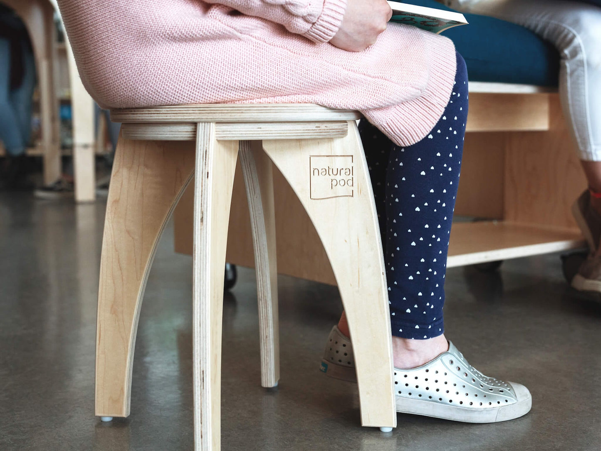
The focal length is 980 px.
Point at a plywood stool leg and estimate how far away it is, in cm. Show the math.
Pixel: (347, 253)
Endpoints: (318, 140), (393, 426)
Size in the image = √((393 - 318)² + (426 - 140)²) = 296 px
True size ≈ 35.1 cm
Depth = focal length · true size / size in the image = 980 · 35.1 / 296 = 116.2 cm
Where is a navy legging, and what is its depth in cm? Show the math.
Pixel: (419, 212)
Endpoints: (406, 337), (457, 53)
Size in the image = √((457 - 406)² + (337 - 53)²) = 289 px
True size ≈ 36.5 cm
Depth = focal length · true size / size in the image = 980 · 36.5 / 289 = 123.8 cm
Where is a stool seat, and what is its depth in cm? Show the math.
Pixel: (233, 112)
Endpoints: (110, 114), (357, 112)
Size in the image = √((357 - 110)² + (114 - 112)²) = 247 px
True size ≈ 27.5 cm
Depth = focal length · true size / size in the image = 980 · 27.5 / 247 = 109.1 cm
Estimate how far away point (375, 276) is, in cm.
117.7
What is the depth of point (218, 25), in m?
1.064
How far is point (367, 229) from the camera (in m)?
1.167
